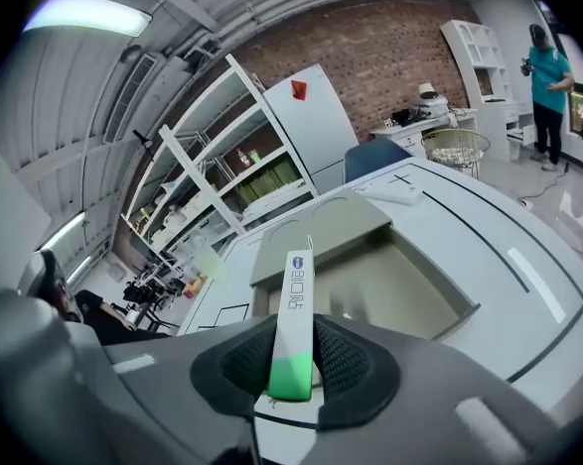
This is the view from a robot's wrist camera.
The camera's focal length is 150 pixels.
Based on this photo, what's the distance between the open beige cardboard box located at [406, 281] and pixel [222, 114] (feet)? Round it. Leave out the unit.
8
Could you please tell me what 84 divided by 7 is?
It is 12.
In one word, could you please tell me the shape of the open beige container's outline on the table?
Rectangular
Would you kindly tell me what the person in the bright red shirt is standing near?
The shirt is teal, not red; they're near white shelves.
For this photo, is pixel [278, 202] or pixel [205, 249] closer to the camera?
pixel [205, 249]
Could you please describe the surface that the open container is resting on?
A white table with black lines
